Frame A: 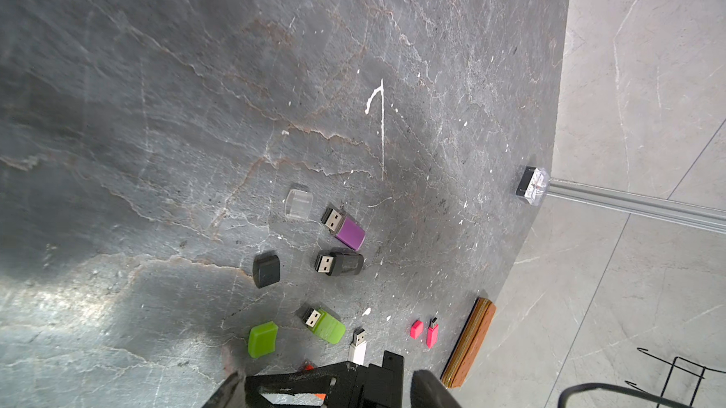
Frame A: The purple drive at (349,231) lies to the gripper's right.
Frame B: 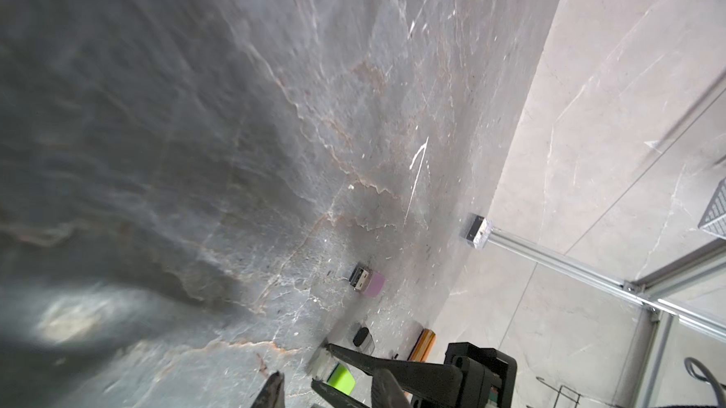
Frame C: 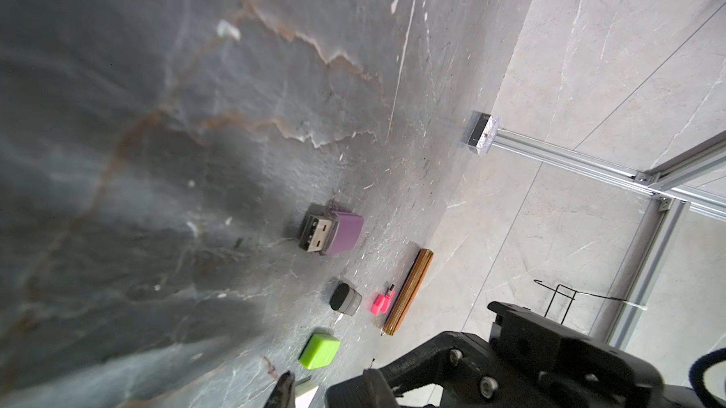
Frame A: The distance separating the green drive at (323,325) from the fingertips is 13 centimeters.
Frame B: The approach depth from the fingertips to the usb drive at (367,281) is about 9 centimeters.
